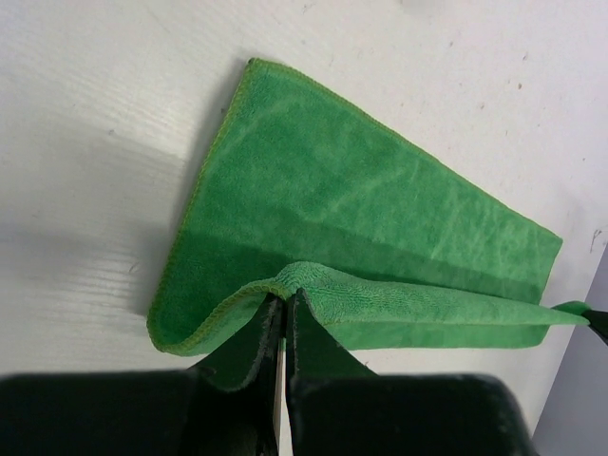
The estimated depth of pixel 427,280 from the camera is 34.9 cm.
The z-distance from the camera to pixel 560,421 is 74.7 cm.
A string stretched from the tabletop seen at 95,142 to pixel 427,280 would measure 29.1 cm.
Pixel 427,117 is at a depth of 29.5 cm.
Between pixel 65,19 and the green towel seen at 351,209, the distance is 18.8 cm.
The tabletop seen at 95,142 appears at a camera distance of 16.2 cm.
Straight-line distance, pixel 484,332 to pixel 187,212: 37.5 cm.
